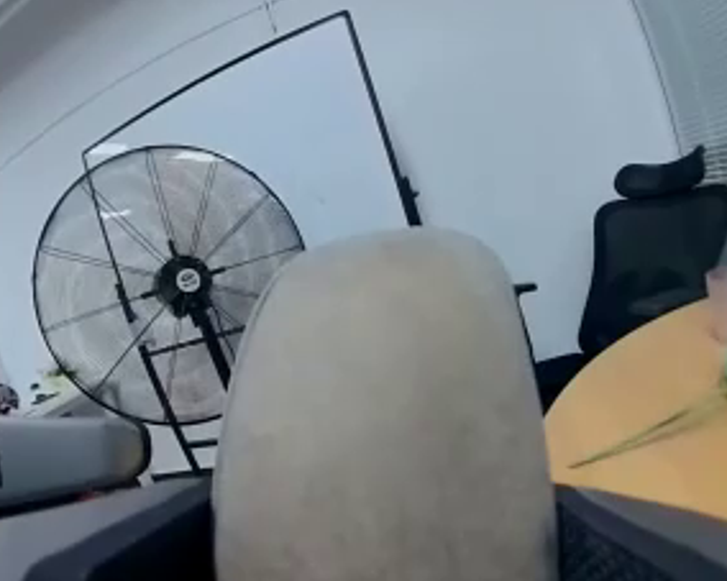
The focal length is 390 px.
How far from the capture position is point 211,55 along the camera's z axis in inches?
59.38

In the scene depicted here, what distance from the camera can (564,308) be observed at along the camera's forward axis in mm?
1405

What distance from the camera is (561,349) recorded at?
4.720 feet

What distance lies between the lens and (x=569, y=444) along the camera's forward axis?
1.216 ft

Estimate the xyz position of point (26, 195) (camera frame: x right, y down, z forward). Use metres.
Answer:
(-1.904, -0.540, 1.776)

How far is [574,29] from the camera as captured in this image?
3.822 ft

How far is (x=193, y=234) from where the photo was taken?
1.012 metres

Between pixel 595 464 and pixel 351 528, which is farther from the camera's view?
pixel 595 464

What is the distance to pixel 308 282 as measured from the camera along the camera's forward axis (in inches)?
3.74

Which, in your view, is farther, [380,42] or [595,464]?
[380,42]

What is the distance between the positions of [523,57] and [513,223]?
2.103 ft

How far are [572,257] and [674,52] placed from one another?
0.808 m

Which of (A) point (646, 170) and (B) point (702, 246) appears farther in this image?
(A) point (646, 170)

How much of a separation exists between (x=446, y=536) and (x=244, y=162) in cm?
128.8

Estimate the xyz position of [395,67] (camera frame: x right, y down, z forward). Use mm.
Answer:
(121, -879, 1402)

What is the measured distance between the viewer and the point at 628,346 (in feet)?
1.705

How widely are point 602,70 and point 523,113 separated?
13.31 inches

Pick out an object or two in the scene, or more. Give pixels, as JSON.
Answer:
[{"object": "glasses case", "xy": [385, 513]}]
